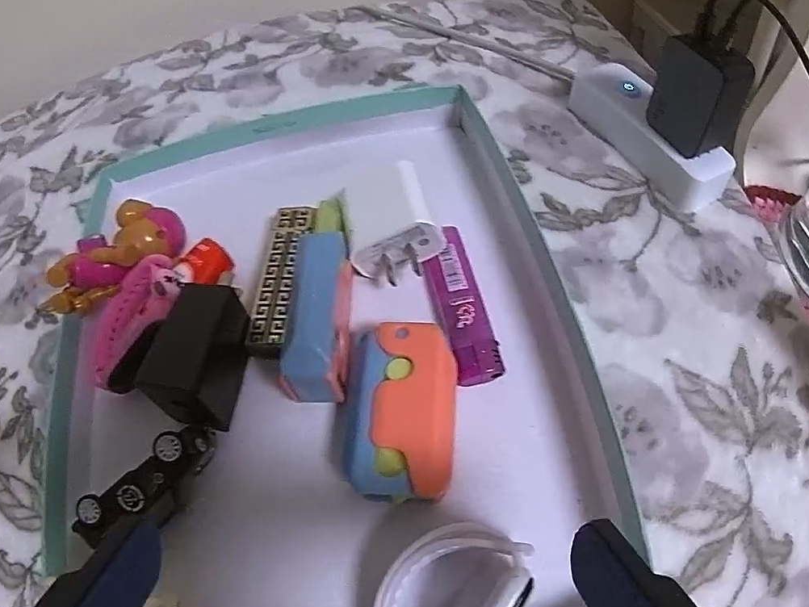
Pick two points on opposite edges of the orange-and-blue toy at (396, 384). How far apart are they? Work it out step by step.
Physical size ≈ 7.0 cm
Endpoints: (392, 500), (399, 321)
Apparent size = sqrt((399 - 392)^2 + (500 - 321)^2) = 179 px
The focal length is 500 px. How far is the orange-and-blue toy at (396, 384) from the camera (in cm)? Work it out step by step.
Distance = focal length * physical size / apparent size = 500 * 7.0 / 179 = 19.6 cm
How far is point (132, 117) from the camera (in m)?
0.338
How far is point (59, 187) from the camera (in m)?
0.314
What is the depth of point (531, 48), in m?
0.320
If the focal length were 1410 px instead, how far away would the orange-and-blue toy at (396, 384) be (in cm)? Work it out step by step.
Distance = focal length * physical size / apparent size = 1410 * 7.0 / 179 = 55.1 cm
